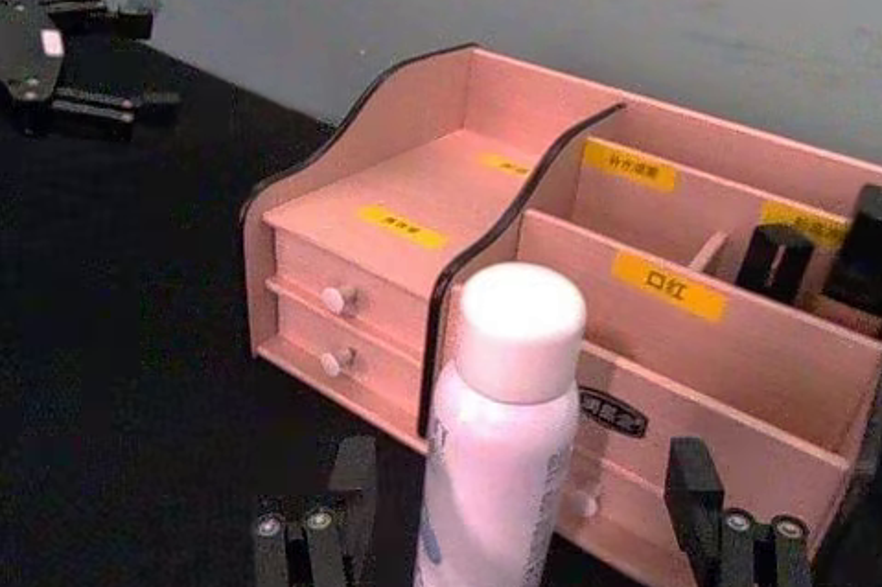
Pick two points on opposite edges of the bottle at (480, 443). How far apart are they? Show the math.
Actual span ~ 4.1 cm
Edges: (430, 438), (571, 453)
Span in the image = sqrt((571 - 430)**2 + (453 - 438)**2) = 142 px
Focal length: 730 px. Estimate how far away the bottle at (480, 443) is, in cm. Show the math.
Distance = focal length * actual span / span in the image = 730 * 4.1 / 142 = 21.1 cm
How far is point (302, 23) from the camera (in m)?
0.66
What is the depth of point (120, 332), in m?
0.39
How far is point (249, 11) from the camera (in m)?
0.70
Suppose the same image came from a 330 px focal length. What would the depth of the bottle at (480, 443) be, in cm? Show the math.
Distance = focal length * actual span / span in the image = 330 * 4.1 / 142 = 9.5 cm
